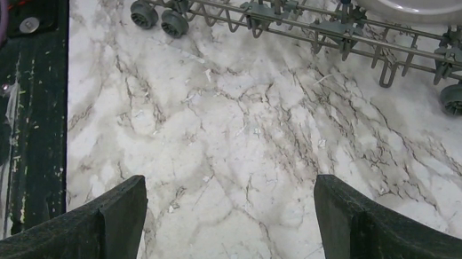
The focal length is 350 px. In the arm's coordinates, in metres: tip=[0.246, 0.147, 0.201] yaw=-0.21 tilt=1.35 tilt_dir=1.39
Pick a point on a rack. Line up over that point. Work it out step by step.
Rack: at (459, 56)
Going straight down, the gripper lands at: (262, 251)
Gap right in the image ~ 0.173 m
Gap up in the image ~ 0.134 m
Image right, in the arm's axes = (cos(yaw), sin(yaw)) = (cos(-0.21), sin(-0.21)) = (0.978, -0.208)
Image up, in the arm's axes = (-sin(yaw), cos(yaw)) = (0.208, 0.978)
Move = gap right * image right + gap up * image up = 0.173 * (0.978, -0.208) + 0.134 * (0.208, 0.978) = (0.197, 0.095) m
Goal = tip + move = (0.246, 0.147) + (0.197, 0.095) = (0.443, 0.242) m
Distance to move = sqrt(0.197**2 + 0.095**2) = 0.219 m
Already lined up (within 0.02 m)? 0.219 >= 0.02, so no
